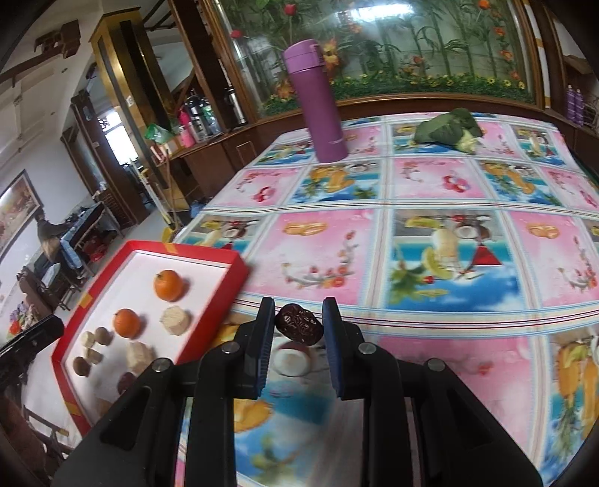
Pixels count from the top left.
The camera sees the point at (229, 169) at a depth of 146 centimetres.
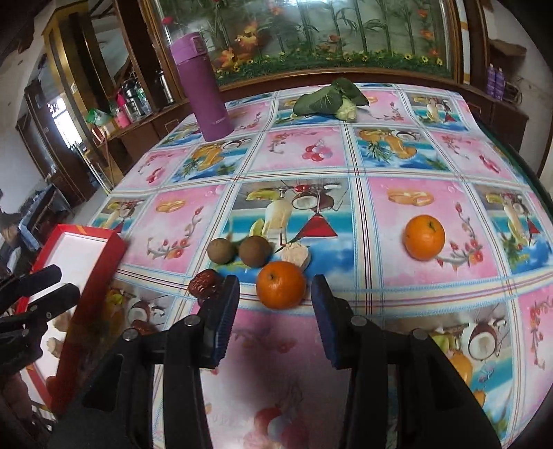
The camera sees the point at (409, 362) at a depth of 5 centimetres.
